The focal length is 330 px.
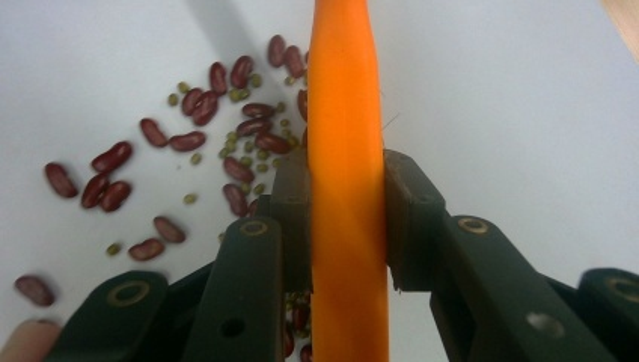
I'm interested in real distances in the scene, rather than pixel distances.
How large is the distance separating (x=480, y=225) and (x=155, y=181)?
12.8 cm

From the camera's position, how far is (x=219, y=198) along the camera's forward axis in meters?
0.148

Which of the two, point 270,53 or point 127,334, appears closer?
point 127,334

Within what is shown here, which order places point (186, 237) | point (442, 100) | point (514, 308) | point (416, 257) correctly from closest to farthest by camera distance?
point (514, 308), point (416, 257), point (186, 237), point (442, 100)

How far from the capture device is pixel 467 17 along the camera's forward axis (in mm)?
196

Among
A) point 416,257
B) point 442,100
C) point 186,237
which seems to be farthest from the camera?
point 442,100

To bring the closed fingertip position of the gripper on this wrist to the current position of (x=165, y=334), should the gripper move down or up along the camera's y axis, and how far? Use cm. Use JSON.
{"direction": "down", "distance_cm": 2.1}

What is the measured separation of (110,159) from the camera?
13.7cm

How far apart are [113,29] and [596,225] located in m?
0.284

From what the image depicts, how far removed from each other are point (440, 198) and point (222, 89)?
0.383ft

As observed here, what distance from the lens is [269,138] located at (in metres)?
0.154

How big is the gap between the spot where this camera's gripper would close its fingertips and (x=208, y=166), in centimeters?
7.0

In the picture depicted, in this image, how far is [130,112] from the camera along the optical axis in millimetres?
143

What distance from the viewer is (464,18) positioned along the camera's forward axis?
19.6 cm

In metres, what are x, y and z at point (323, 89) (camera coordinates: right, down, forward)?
(0.001, -0.023, 0.083)

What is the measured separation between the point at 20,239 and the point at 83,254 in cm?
2.3

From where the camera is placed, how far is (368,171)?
8.2 centimetres

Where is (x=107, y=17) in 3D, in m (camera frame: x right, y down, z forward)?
(-0.095, -0.074, 0.146)

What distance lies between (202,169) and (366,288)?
98 millimetres

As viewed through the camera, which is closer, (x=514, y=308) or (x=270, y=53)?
(x=514, y=308)

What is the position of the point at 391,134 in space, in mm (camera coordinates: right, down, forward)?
(38, -24, 173)

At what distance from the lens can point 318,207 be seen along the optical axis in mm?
82

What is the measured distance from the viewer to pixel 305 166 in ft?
0.293

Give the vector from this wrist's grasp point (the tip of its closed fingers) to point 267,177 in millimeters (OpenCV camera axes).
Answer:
(-33, -8, 41)

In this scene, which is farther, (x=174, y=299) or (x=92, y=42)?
(x=92, y=42)

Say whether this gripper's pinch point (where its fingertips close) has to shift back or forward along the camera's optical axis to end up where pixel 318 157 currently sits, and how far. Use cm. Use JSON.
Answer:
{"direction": "back", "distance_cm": 2.9}

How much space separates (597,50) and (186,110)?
26.5cm
